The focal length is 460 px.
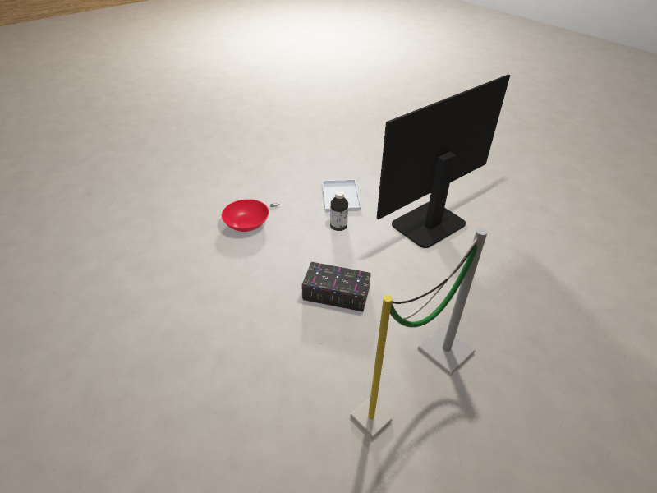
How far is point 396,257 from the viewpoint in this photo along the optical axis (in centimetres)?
147.2

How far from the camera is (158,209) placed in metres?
1.651

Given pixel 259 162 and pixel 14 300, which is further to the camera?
pixel 259 162

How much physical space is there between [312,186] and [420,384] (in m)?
0.892

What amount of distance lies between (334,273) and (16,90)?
2143mm

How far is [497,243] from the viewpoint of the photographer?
152.5 cm

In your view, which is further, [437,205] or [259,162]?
[259,162]

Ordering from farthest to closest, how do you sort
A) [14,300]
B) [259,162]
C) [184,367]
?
[259,162]
[14,300]
[184,367]

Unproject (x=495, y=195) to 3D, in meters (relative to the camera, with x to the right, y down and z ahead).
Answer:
(0.627, -0.189, 1.724)

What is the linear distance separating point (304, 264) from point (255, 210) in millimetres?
312

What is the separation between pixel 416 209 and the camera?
1645 millimetres

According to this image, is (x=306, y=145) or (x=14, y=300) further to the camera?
(x=306, y=145)

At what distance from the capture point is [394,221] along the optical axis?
62.68 inches

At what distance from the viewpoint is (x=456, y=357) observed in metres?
1.175

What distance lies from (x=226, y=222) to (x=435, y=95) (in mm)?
1403

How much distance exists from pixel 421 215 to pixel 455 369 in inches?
24.56

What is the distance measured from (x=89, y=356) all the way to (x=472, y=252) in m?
0.985

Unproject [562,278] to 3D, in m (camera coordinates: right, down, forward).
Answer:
(0.717, 0.099, 1.406)

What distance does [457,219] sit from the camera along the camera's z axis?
1.601 metres

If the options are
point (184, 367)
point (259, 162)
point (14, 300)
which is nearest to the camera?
point (184, 367)

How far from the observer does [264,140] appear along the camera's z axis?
2.018m

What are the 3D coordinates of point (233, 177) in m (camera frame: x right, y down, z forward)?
(-0.373, -0.273, 1.807)

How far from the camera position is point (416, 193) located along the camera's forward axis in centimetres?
143.2
